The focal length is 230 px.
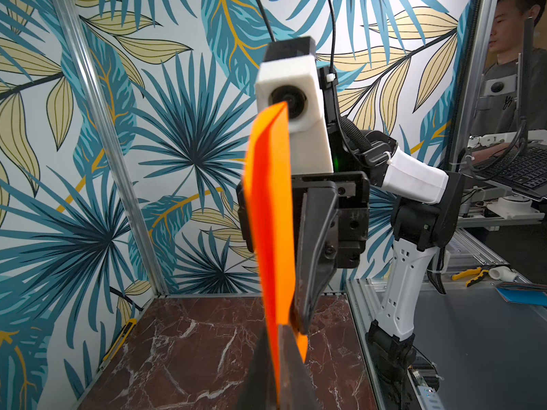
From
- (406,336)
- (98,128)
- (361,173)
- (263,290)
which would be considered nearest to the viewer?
(263,290)

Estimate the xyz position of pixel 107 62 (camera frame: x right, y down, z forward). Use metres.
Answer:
(-0.471, -0.379, 0.651)

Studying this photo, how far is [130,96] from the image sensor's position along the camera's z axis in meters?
0.68

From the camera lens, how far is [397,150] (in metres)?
0.32

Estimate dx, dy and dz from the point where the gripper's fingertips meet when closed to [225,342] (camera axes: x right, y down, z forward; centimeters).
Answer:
(-14.3, 33.2, 58.6)

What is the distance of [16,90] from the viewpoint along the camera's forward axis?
0.51 m

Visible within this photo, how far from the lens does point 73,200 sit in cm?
62.0

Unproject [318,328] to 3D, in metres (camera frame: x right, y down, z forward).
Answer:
(0.136, 0.351, 0.694)

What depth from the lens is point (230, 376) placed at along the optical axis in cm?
59.3

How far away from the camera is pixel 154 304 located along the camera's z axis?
0.85 m

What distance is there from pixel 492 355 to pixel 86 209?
1.14m

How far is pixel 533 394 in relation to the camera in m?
0.49

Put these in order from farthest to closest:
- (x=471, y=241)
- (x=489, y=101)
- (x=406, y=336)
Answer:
(x=471, y=241), (x=489, y=101), (x=406, y=336)

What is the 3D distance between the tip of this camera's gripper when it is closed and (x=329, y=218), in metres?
0.07

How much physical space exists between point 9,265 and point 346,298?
87.8 cm

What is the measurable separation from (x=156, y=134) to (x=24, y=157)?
29.8 centimetres

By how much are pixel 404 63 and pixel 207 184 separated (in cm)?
65.2

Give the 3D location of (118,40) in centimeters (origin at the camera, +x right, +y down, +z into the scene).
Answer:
(-42.4, -42.2, 62.7)

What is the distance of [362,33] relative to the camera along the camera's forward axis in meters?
0.58

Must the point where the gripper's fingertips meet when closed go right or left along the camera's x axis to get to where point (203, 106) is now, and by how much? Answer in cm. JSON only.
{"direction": "left", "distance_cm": 20.3}

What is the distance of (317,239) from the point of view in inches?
5.38

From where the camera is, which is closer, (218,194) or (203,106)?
(203,106)

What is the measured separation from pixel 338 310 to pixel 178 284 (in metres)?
0.62

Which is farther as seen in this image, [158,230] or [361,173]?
[158,230]

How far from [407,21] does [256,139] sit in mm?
716

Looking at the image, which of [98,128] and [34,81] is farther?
[98,128]

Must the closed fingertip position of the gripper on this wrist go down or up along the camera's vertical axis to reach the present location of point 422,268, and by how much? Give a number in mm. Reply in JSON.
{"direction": "down", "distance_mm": 67}
